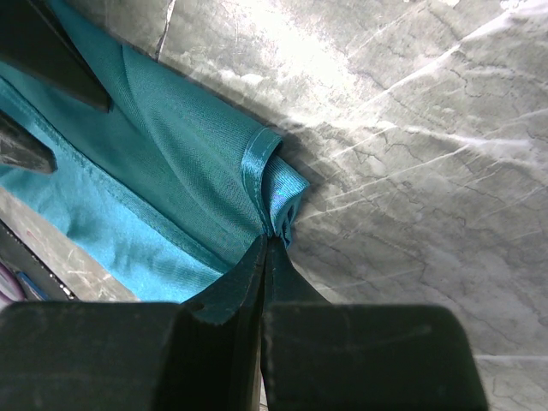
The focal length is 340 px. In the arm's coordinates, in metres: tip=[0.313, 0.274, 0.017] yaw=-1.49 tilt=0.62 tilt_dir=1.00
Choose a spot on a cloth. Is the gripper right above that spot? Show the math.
Cloth: at (168, 183)
Going straight down, the gripper lands at: (274, 239)
Error right in the picture ≈ -0.055 m
Error up in the picture ≈ 0.018 m
Picture right, in the arm's axes = (cos(yaw), sin(yaw)) = (cos(-1.49), sin(-1.49)) = (0.081, -0.997)
Picture up, in the arm's axes = (-sin(yaw), cos(yaw)) = (0.997, 0.081)
Move = error right × picture right + error up × picture up = -0.055 × (0.081, -0.997) + 0.018 × (0.997, 0.081) = (0.013, 0.056) m
New position = tip + move = (0.313, 0.274) + (0.013, 0.056) = (0.326, 0.330) m
Distance to move = √(0.013² + 0.056²) = 0.057 m
Lined up (within 0.02 m)? 0.057 ≥ 0.02, so no
